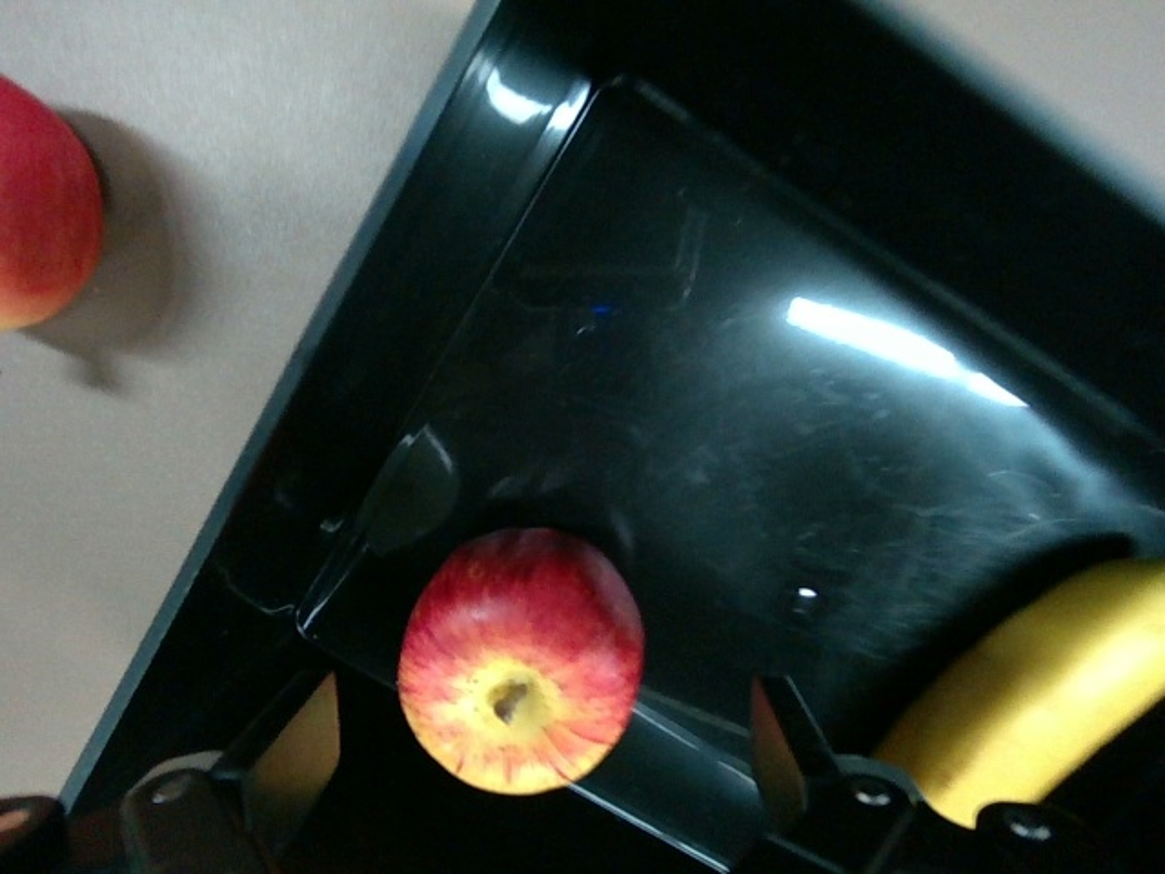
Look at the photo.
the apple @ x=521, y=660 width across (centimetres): 6.4
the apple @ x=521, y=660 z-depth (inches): 7.2
